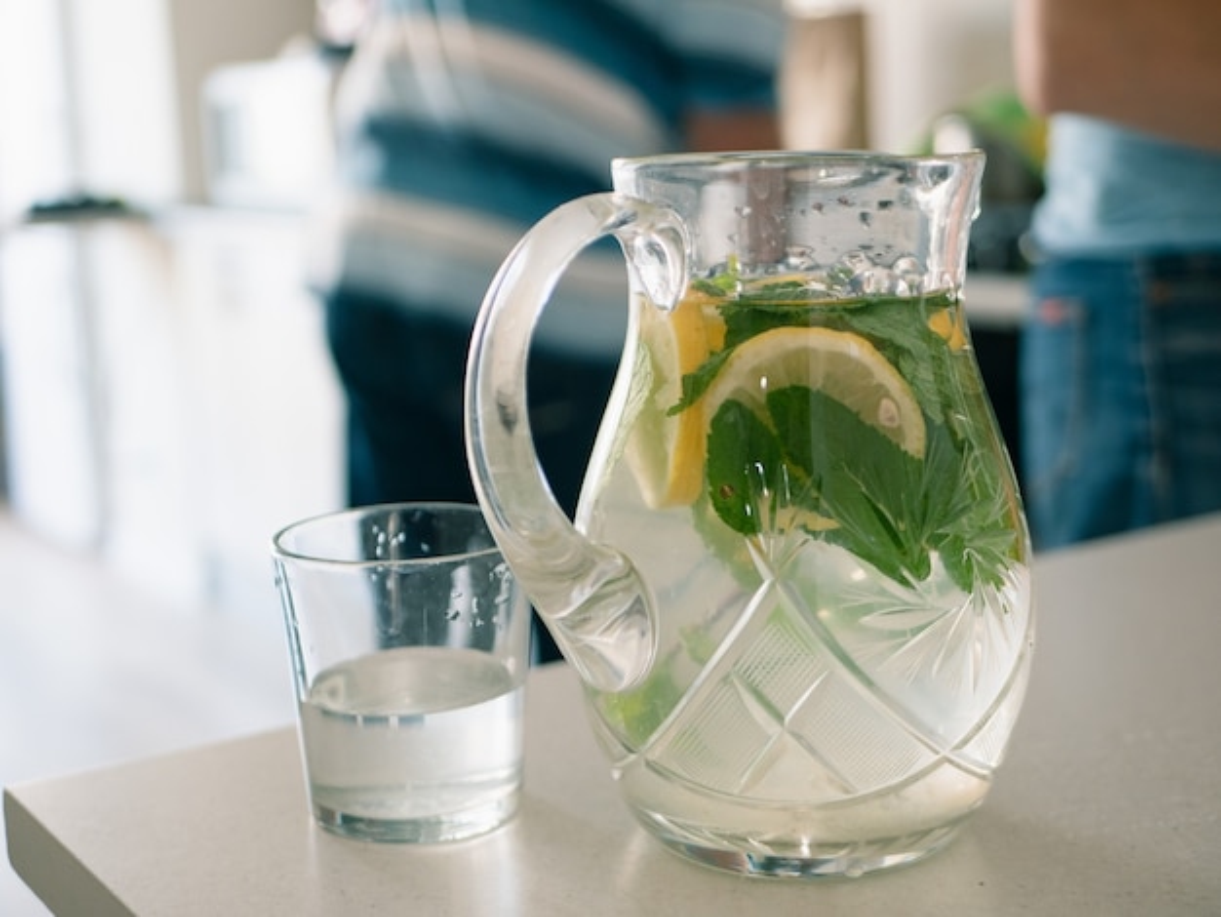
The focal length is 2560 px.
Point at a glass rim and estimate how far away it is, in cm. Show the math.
Location: (798, 160)
Opposite edges: (611, 160), (985, 157)
Size in pixels = √((985 - 611)² + (160 - 157)²) = 374 px
Real size ≈ 12.0 cm
Distance from the camera = focal length × real size / size in pixels = 2560 × 12.0 / 374 = 82.1 cm
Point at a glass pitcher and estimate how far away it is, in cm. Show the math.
Location: (777, 510)
Opposite edges: (724, 159), (829, 873)
Size in pixels = √((829 - 724)² + (873 - 159)²) = 722 px
Real size ≈ 22.4 cm
Distance from the camera = focal length × real size / size in pixels = 2560 × 22.4 / 722 = 79.4 cm
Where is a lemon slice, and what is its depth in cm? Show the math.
Location: (826, 375)
Opposite edges: (730, 358), (919, 406)
Size in pixels = √((919 - 730)² + (406 - 358)²) = 195 px
Real size ≈ 6.0 cm
Distance from the camera = focal length × real size / size in pixels = 2560 × 6.0 / 195 = 78.8 cm
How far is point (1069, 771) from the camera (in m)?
0.908
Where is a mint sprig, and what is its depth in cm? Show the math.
Location: (859, 488)
Opposite edges: (710, 438), (1015, 539)
Size in pixels = √((1015 - 710)² + (539 - 438)²) = 321 px
Real size ≈ 9.8 cm
Distance from the camera = focal length × real size / size in pixels = 2560 × 9.8 / 321 = 78.2 cm
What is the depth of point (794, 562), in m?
0.779
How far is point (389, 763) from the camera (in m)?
0.845
